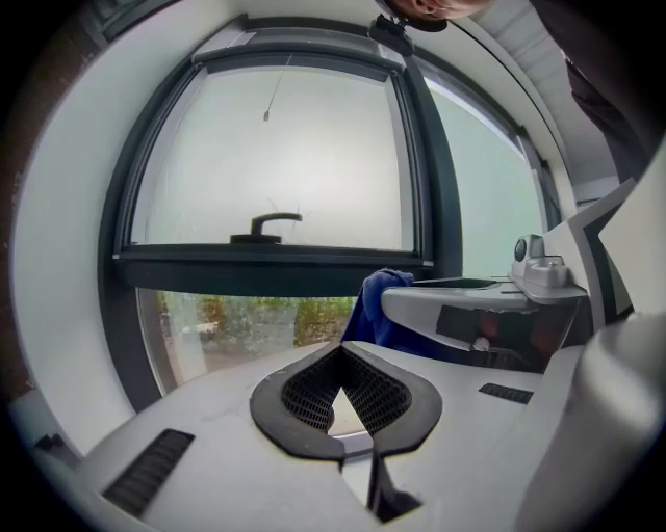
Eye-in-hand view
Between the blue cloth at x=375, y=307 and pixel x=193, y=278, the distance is 0.365 meters.
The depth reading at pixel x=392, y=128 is 0.424 meters.
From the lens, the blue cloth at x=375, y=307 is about 0.131 meters away.
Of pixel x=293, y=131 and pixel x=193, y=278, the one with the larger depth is pixel x=293, y=131.
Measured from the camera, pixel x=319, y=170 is 0.378 meters away.
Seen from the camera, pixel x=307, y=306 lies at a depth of 0.390 meters.
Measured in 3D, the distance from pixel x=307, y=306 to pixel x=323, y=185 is 0.316 meters.
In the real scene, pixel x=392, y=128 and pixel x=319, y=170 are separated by 0.332 meters, point to point.
